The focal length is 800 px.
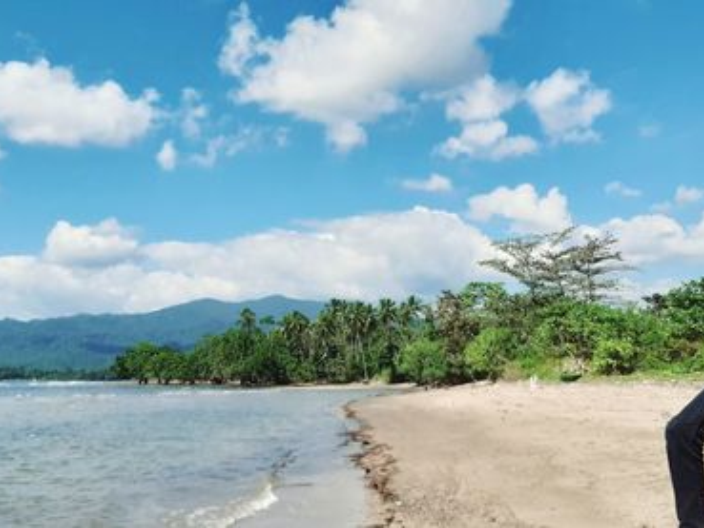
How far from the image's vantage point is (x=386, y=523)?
1060cm

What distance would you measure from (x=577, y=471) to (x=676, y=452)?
9.74m

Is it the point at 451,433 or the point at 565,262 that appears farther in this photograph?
the point at 565,262

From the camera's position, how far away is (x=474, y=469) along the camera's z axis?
15.3 m

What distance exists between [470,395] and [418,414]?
32.8 feet

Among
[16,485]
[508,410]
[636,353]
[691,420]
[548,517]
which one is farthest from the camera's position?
[636,353]

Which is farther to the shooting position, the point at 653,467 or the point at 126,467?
the point at 126,467

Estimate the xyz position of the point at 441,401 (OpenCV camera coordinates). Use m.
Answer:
(5.09, 7.80, 45.27)

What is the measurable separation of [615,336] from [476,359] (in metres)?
22.4

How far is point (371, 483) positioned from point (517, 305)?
215ft

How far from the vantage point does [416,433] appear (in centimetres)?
2555

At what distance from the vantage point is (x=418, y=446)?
829 inches

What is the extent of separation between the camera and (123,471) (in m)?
18.6

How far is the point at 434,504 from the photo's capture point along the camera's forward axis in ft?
38.6

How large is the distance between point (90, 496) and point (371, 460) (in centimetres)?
654

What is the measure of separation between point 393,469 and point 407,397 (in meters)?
42.3

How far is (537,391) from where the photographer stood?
132 feet

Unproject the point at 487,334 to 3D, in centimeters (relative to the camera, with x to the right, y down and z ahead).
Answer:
(1205, 629, 7107)

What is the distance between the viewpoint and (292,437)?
26862mm

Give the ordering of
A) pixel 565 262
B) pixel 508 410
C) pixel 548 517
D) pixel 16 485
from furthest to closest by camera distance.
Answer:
pixel 565 262
pixel 508 410
pixel 16 485
pixel 548 517

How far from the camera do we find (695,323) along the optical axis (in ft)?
143

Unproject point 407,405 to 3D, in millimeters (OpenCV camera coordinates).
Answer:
(3229, 8247, 46555)
